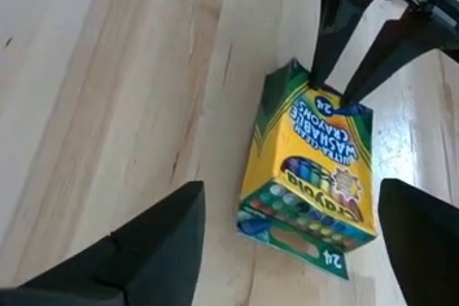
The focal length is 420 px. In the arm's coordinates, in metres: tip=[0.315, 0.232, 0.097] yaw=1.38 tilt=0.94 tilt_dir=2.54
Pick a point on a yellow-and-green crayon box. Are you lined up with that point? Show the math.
Yellow-and-green crayon box: pixel (306, 211)
Spot straight below the gripper: (169, 267)
Gap right in the picture ≈ 0.062 m
Gap up in the picture ≈ 0.029 m
Picture right, in the arm's axes = (cos(yaw), sin(yaw)) = (cos(1.38), sin(1.38)) = (0.190, 0.982)
Picture up, in the arm's axes = (-sin(yaw), cos(yaw)) = (-0.982, 0.190)
Move = gap right * picture right + gap up * picture up = 0.062 * (0.190, 0.982) + 0.029 * (-0.982, 0.190) = (-0.017, 0.066) m
Target = tip + move = (0.315, 0.232) + (-0.017, 0.066) = (0.298, 0.298) m
Length of the move = sqrt((-0.017)^2 + 0.066^2) = 0.068 m
Lined up (within 0.02 m)? 0.068 >= 0.02, so no
